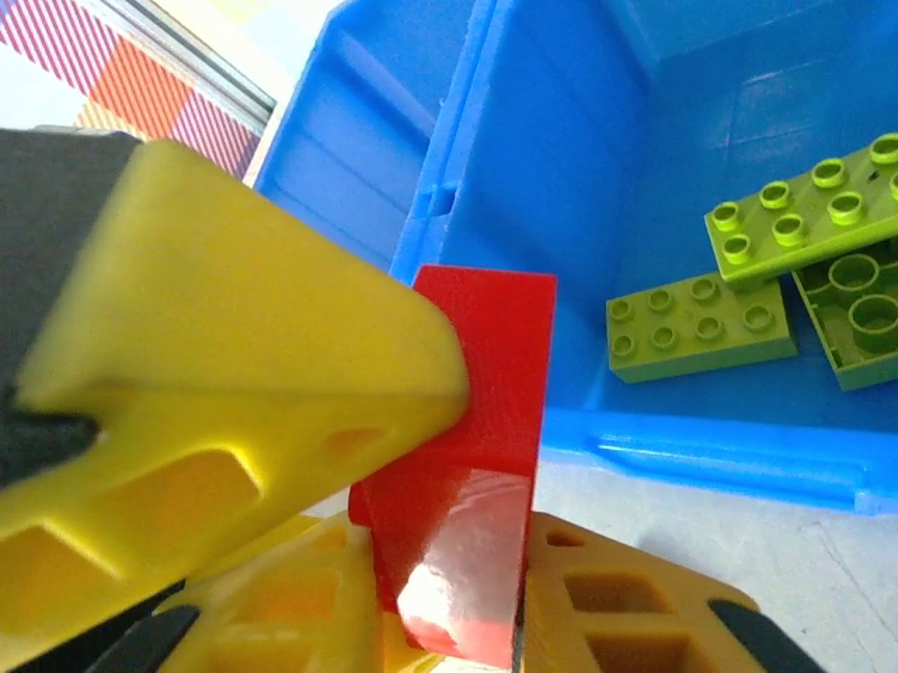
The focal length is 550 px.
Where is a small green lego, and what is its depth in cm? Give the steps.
Position in the image: (849, 290)
Endpoints: (844, 255), (885, 380)
Size in pixels = sqrt((885 - 844)^2 + (380 - 255)^2) = 132 px
True size: about 4.1 cm
Depth = focal length * true size / size in pixels = 550 * 4.1 / 132 = 17.1 cm
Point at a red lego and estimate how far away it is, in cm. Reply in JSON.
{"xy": [444, 511], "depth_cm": 6.8}
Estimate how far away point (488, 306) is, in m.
0.07
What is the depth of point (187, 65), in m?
0.67
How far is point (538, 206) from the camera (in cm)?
21.1
